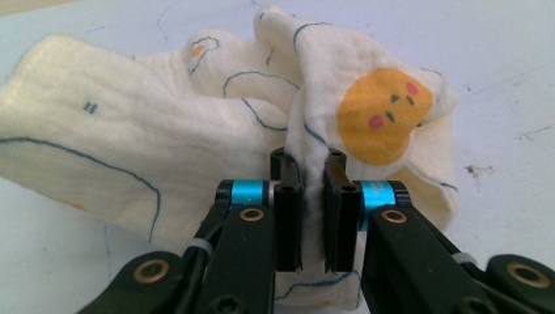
(1) distance the surface at x=381, y=208 and the surface at x=114, y=229
Use cm.
Solution: It comes to 10.1cm.
(2) distance the surface at x=369, y=109 and the surface at x=79, y=198
Use cm.
Solution: Roughly 11.1cm in a straight line.
(3) How far is the surface at x=284, y=77 from me, looking through this camera (cm)?
Solution: That's 13.4cm.
(4) Please tell me the depth of the surface at x=381, y=208 as seen from the camera. Use cm.
Solution: The camera is 7.4cm from the surface at x=381, y=208.
(5) How far does the camera sit from the surface at x=263, y=169 (cm)?
Solution: The surface at x=263, y=169 sits about 11.9cm away.
(6) The surface at x=369, y=109 is how far from the camera (cm)?
Solution: I'd estimate 10.5cm.
(7) So is the surface at x=114, y=229 further from the camera than 20cm, would you say?
Solution: No.
(8) What distance is the surface at x=297, y=49 from the camera at (cm)?
Solution: It's about 11.1cm away.
